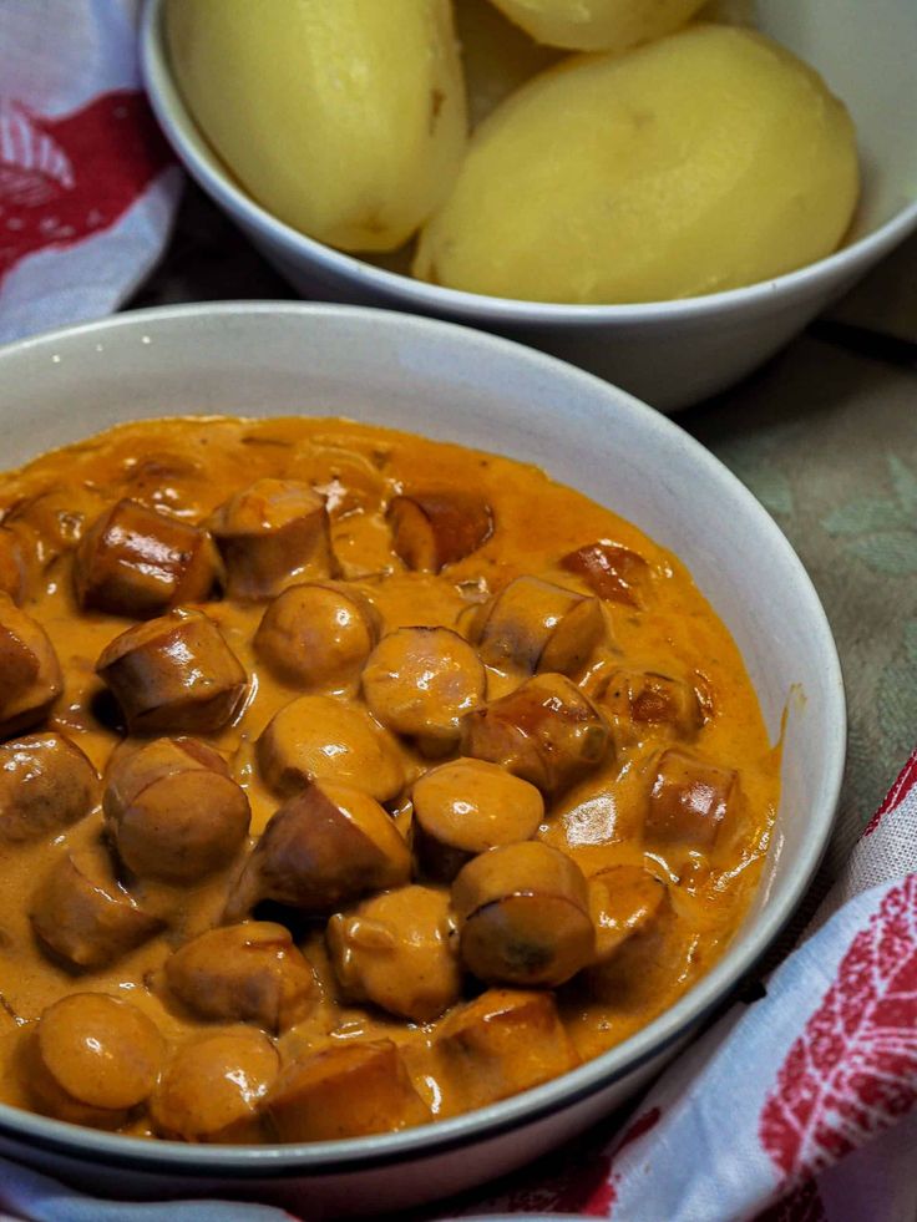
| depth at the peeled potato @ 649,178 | 43 cm |
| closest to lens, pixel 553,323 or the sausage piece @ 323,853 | the sausage piece @ 323,853 |
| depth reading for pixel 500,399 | 42 cm |
